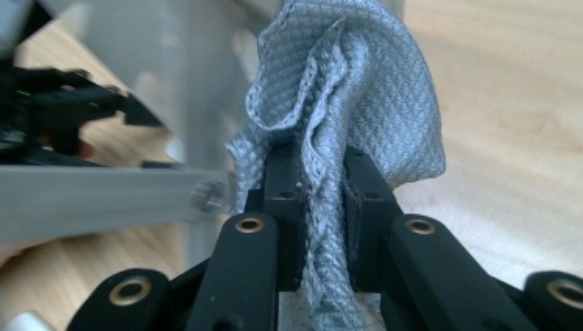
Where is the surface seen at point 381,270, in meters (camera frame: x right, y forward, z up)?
(0.021, 0.079, -0.025)

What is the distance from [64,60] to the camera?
341 millimetres

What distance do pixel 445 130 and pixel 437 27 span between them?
0.092 m

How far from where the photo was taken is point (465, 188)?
0.176m

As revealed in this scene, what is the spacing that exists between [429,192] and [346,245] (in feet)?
0.358

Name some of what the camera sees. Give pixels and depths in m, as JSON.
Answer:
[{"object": "blue-grey woven cloth", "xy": [348, 92], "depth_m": 0.106}]

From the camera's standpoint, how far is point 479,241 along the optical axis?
0.526 ft

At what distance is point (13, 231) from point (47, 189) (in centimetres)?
1.8

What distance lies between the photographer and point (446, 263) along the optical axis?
0.063m

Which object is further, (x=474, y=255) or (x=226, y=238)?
(x=474, y=255)

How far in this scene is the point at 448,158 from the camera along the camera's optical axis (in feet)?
0.614

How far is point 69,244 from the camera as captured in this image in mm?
215

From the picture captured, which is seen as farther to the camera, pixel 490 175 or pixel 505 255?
pixel 490 175

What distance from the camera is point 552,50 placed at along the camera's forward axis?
0.210m

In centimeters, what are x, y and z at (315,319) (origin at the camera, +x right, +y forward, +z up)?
(0.6, 8.1, -3.7)

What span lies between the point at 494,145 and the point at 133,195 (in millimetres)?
182

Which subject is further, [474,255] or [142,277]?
[474,255]

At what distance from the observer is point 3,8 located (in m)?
0.135
